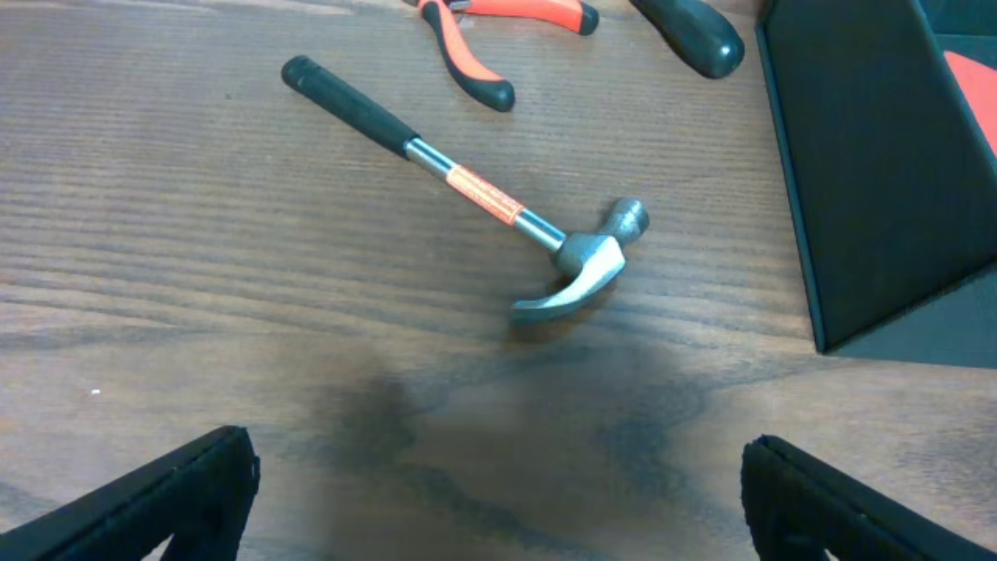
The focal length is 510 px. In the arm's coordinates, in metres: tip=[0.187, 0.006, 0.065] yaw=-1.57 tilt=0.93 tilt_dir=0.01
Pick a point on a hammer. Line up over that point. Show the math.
Hammer: at (586, 254)
Where the gripper would land: (501, 494)
Offset right in the image ≈ 0.029 m
Offset up in the image ≈ 0.079 m
Image right, in the arm's axes = (cos(yaw), sin(yaw)) = (cos(-1.57), sin(-1.57)) = (0.001, -1.000)
Image up, in the arm's axes = (-sin(yaw), cos(yaw)) = (1.000, 0.001)
Move = offset right * image right + offset up * image up = 0.029 * (0.001, -1.000) + 0.079 * (1.000, 0.001) = (0.079, -0.029) m
Goal = tip + move = (0.187, 0.006) + (0.079, -0.029) = (0.266, -0.023) m
Length of the move = sqrt(0.079^2 + (-0.029)^2) = 0.084 m
Lined up already (within 0.02 m)? 0.084 >= 0.02, so no
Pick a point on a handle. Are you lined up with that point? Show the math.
Handle: at (306, 77)
Where the gripper would land: (501, 494)
Offset right in the image ≈ -0.093 m
Offset up in the image ≈ 0.178 m
Image right, in the arm's axes = (cos(yaw), sin(yaw)) = (cos(-1.57), sin(-1.57)) = (0.001, -1.000)
Image up, in the arm's axes = (-sin(yaw), cos(yaw)) = (1.000, 0.001)
Move = offset right * image right + offset up * image up = -0.093 * (0.001, -1.000) + 0.178 * (1.000, 0.001) = (0.178, 0.093) m
Goal = tip + move = (0.187, 0.006) + (0.178, 0.093) = (0.365, 0.099) m
Length of the move = sqrt(0.178^2 + 0.093^2) = 0.201 m
Lined up (within 0.02 m)? 0.201 >= 0.02, so no
